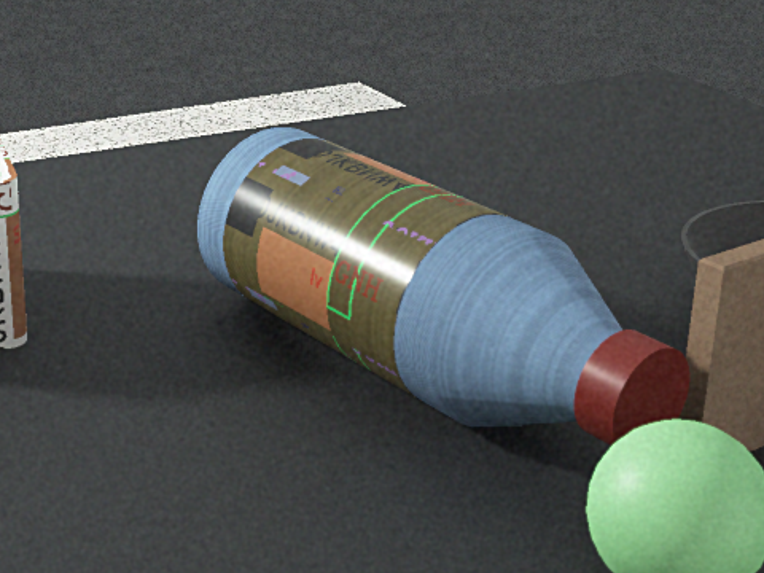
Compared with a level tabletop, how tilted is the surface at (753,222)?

61 degrees

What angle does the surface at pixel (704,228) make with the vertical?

26 degrees

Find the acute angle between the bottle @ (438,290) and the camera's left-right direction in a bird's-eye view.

49 degrees

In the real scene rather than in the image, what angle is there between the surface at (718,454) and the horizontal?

23 degrees

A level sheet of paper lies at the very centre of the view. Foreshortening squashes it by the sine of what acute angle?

24 degrees

